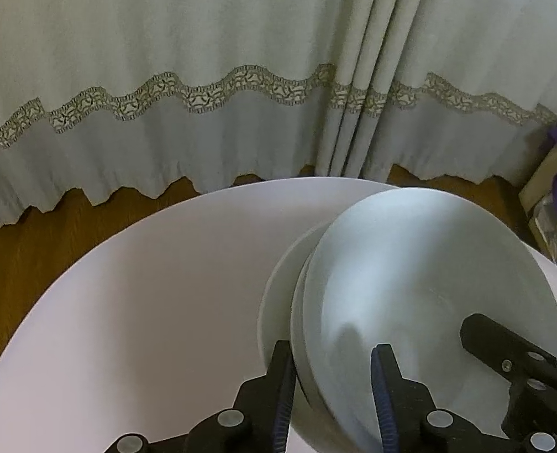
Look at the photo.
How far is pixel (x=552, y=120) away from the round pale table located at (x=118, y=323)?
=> It comes to 124.8 cm.
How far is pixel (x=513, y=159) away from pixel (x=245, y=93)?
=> It comes to 92.8 cm.
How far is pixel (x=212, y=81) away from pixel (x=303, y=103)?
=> It comes to 23.1 cm.
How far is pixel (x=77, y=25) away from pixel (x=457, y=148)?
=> It comes to 110.9 cm.
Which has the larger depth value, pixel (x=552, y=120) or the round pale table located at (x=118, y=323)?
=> Farther: pixel (x=552, y=120)
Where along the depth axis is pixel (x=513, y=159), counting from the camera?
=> The camera is 103.5 cm from pixel (x=513, y=159).
